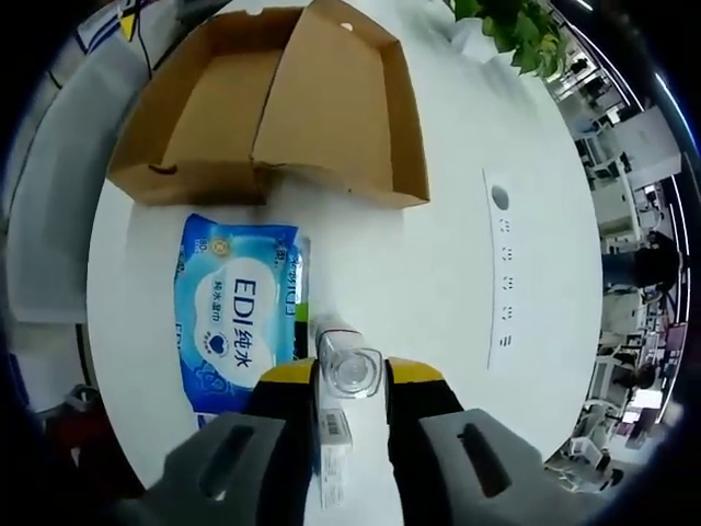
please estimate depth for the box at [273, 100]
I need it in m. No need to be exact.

Maybe 0.14 m.

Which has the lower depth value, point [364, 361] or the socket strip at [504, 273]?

I'd say point [364, 361].

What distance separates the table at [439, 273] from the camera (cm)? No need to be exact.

Maybe 25 cm.

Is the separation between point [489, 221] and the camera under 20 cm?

No

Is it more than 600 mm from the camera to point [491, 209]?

No

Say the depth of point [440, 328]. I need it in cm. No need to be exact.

The depth is 24 cm.

